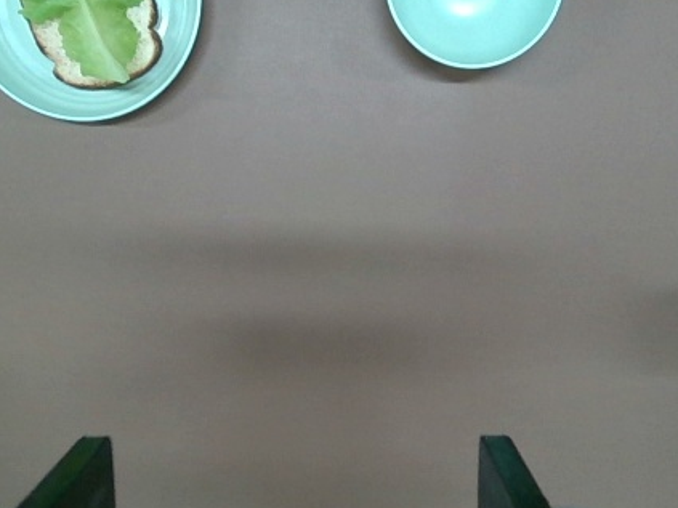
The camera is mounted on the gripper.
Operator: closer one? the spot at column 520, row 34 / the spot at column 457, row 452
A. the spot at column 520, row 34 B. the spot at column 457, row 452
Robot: A.
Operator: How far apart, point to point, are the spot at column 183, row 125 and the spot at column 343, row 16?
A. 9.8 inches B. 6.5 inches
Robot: B.
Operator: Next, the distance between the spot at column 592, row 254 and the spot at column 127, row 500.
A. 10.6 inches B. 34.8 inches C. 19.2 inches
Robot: C.
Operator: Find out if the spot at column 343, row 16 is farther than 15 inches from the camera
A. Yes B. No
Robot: A.
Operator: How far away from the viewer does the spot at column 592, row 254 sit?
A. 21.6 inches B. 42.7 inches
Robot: A.
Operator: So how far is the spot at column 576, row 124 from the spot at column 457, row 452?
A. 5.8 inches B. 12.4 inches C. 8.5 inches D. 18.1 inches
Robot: B.
